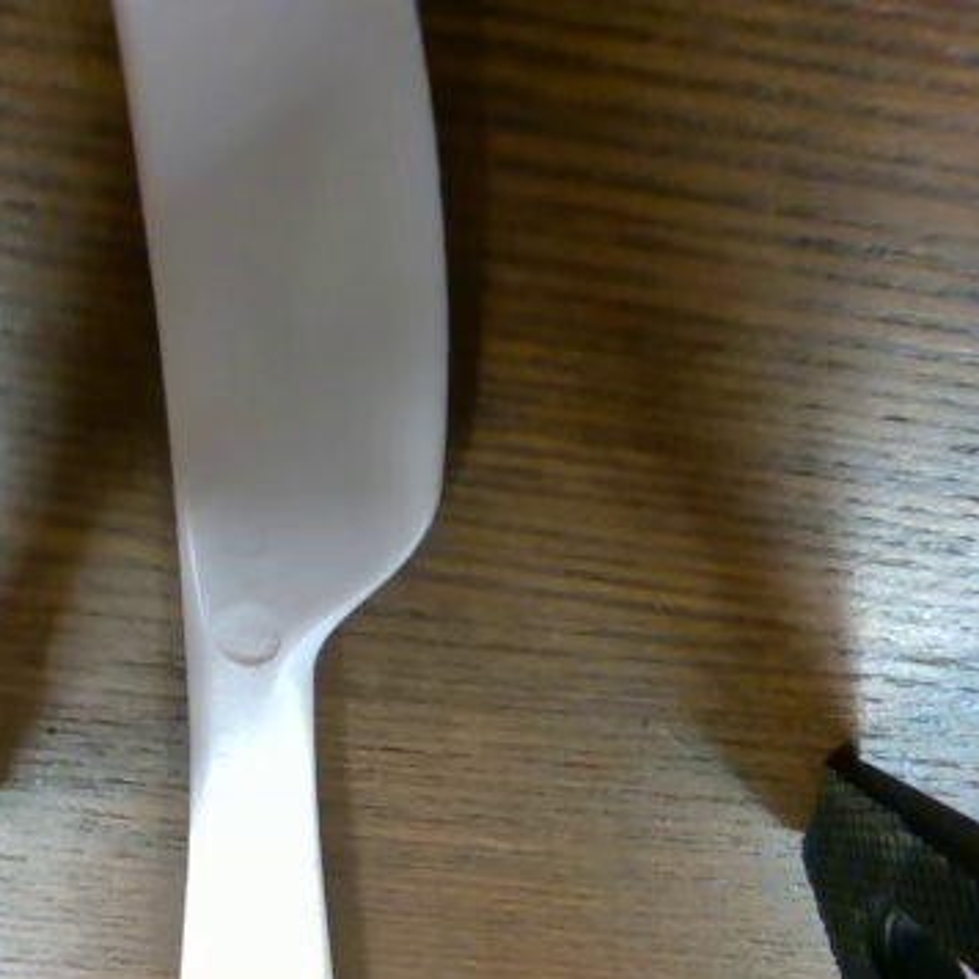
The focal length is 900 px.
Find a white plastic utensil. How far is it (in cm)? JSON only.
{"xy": [281, 94], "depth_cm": 6.2}
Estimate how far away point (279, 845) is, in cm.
10.0
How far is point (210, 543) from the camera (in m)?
0.079
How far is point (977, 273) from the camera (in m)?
0.067
